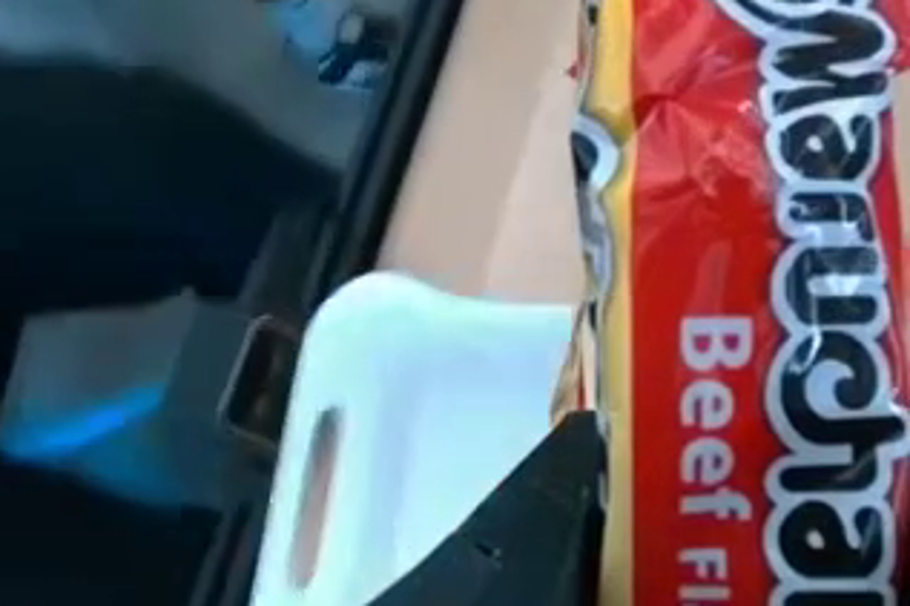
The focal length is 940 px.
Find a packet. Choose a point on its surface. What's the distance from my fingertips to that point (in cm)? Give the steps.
Where the fingertips would meet: pixel (679, 468), depth ≈ 10.9 cm
Packet: pixel (750, 33), depth ≈ 7.9 cm
Forward = object depth − fingertip depth = 7.9 − 10.9 = -3.0 cm
Right of the fingertips ≈ 0.3 cm
Down from the fingertips ≈ -4.2 cm
Total distance = √(forward² + right² + down²) = √((-3.0)² + 0.3² + (-4.2)²) = 5.2 cm
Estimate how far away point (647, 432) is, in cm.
7.5
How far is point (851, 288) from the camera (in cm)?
7.5
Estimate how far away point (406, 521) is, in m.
0.347
